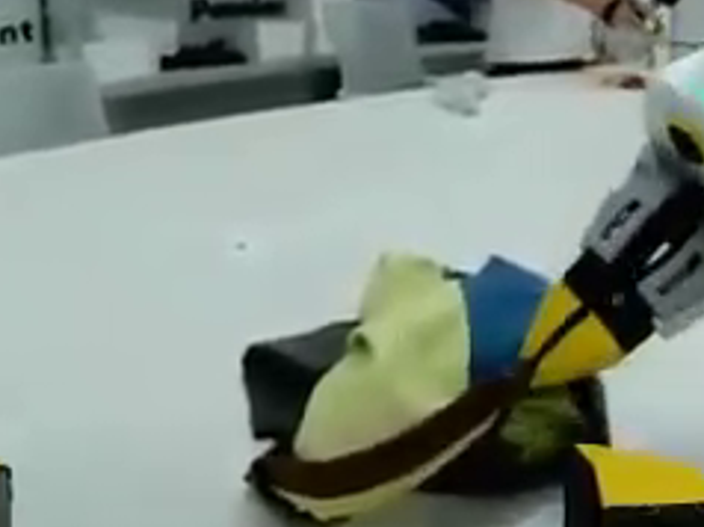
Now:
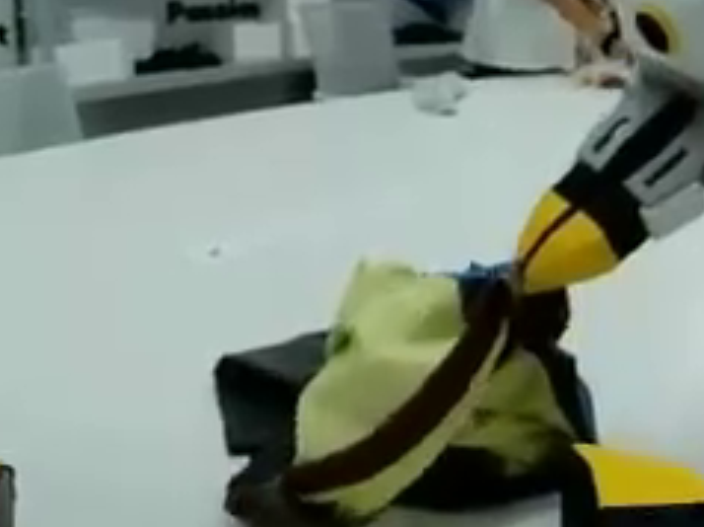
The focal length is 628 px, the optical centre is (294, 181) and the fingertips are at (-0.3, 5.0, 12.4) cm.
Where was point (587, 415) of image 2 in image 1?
[599, 411]
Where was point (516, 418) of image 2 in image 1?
[529, 412]
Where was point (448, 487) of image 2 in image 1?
[464, 474]
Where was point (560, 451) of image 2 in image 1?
[570, 445]
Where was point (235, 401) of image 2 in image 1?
[261, 386]
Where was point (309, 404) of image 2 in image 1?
[324, 399]
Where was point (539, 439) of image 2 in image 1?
[553, 430]
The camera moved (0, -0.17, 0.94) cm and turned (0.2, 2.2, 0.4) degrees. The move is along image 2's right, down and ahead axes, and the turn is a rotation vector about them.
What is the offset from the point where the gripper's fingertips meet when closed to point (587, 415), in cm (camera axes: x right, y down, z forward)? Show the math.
In image 1: (599, 411)
Lens distortion: too large to triangulate
Estimated depth ~ 27.9 cm
Right of the camera ~ 14.9 cm
Down from the camera ~ 11.9 cm
From the fingertips = (right, down, depth) - fingertips = (14.9, 11.9, 27.9) - (-0.3, 5.0, 12.4) = (15.2, 6.9, 15.5) cm
Would the fingertips close on that exact spot? no
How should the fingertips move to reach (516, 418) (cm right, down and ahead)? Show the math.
In image 1: (529, 412)
Lens distortion: too large to triangulate
Estimated depth ~ 28.9 cm
Right of the camera ~ 11.3 cm
Down from the camera ~ 12.1 cm
From the fingertips = (right, down, depth) - fingertips = (11.3, 12.1, 28.9) - (-0.3, 5.0, 12.4) = (11.6, 7.1, 16.5) cm
Would the fingertips close on that exact spot? no
